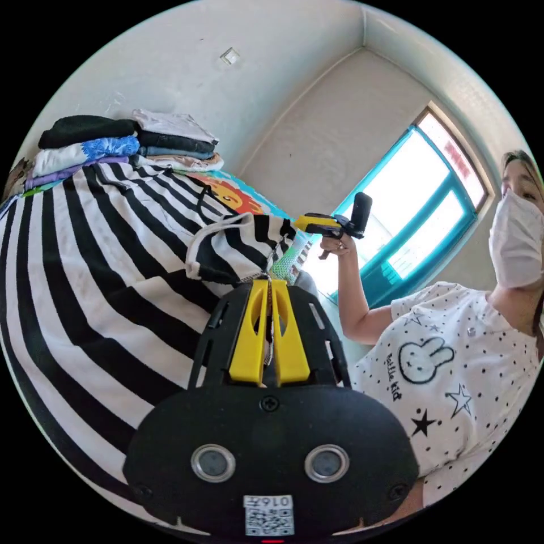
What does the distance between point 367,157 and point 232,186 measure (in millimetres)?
1881

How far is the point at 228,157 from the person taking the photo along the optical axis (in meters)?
1.45

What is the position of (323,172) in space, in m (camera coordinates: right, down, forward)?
(0.635, -1.343, 1.731)

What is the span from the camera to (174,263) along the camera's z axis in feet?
0.90

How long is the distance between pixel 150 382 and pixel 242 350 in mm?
182

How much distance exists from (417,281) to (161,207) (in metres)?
3.25

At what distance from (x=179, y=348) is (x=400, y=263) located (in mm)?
3072

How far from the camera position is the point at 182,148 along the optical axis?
0.54 meters

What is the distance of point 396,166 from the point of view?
1.50m

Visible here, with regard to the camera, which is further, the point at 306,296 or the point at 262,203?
the point at 262,203

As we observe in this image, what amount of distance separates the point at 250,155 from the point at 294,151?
22.98 inches

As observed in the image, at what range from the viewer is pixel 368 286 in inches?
97.57

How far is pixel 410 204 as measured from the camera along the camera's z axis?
172.5cm

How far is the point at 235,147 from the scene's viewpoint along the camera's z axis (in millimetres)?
1396

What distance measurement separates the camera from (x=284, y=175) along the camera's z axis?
73.16 inches

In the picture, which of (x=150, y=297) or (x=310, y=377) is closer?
(x=310, y=377)

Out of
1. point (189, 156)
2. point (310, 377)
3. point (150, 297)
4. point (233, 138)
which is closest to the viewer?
point (310, 377)

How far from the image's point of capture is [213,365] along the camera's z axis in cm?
6.2

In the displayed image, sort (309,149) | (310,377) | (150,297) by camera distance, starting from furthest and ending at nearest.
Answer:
(309,149) > (150,297) > (310,377)

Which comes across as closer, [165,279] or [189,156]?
[165,279]

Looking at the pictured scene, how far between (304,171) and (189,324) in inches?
86.17

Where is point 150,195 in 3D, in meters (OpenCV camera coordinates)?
(-0.370, -0.245, 0.355)

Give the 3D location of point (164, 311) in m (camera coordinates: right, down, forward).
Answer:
(-0.169, 0.051, 0.208)
